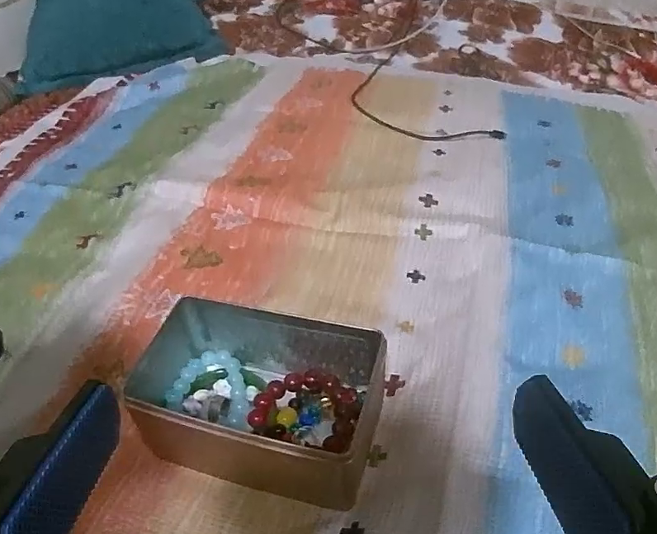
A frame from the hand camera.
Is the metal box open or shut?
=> The metal box is open, with no lid on it.
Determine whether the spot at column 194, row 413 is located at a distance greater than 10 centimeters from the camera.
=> yes
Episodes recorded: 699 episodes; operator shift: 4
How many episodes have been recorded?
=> So far, 699 episodes have been recorded.
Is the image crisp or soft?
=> The image is rather soft and grainy, with little fine detail.
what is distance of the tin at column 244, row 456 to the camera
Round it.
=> 26 centimeters
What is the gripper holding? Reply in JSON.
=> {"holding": null}
